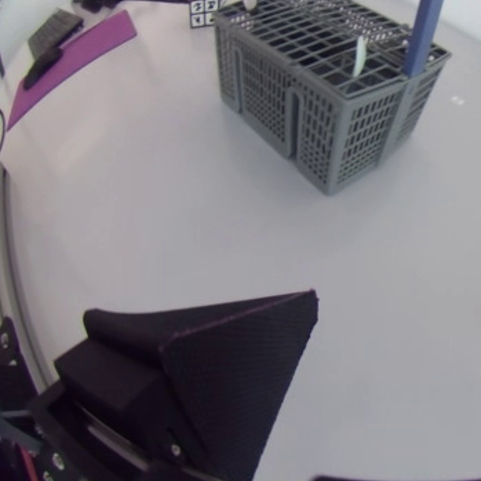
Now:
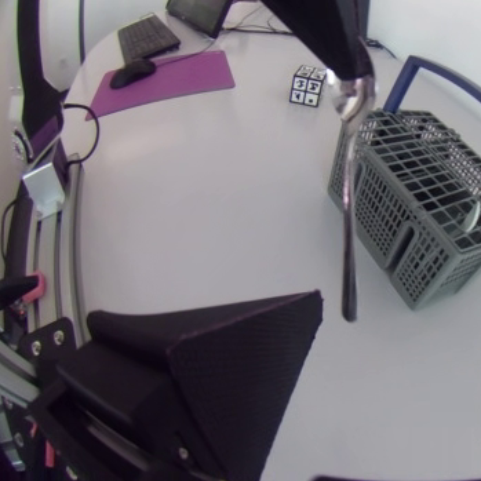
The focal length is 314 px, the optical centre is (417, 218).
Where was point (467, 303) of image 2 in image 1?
[395, 177]
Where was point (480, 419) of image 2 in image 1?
[430, 313]
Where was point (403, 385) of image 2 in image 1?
[325, 284]
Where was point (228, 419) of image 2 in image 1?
on the gripper
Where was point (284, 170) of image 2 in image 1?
[183, 90]
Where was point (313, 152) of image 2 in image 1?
[212, 65]
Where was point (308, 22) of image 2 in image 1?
moved
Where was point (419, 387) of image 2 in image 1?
[346, 284]
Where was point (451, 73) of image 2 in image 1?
out of view
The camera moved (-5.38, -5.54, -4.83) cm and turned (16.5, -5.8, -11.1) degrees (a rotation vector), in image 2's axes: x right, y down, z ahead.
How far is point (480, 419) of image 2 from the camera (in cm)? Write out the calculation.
In image 1: (430, 313)
Lens distortion: too large to triangulate
Estimated depth ≈ 27.9 cm
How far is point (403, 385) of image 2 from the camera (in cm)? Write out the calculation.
In image 1: (325, 284)
Lens distortion: too large to triangulate
Estimated depth ≈ 28.3 cm
